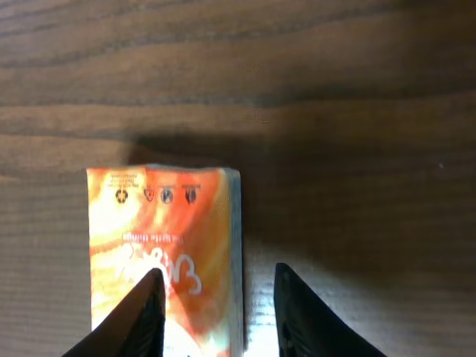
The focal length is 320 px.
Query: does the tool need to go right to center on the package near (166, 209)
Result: No.
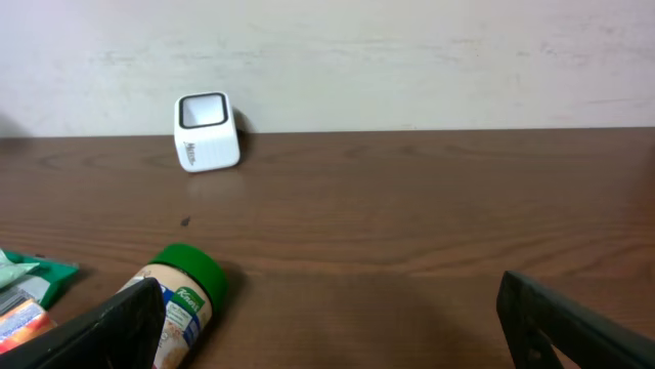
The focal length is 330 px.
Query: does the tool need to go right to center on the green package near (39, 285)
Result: No.
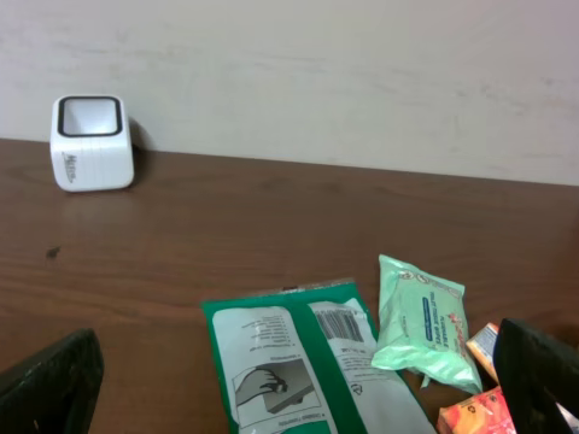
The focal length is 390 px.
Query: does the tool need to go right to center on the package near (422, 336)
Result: Yes.
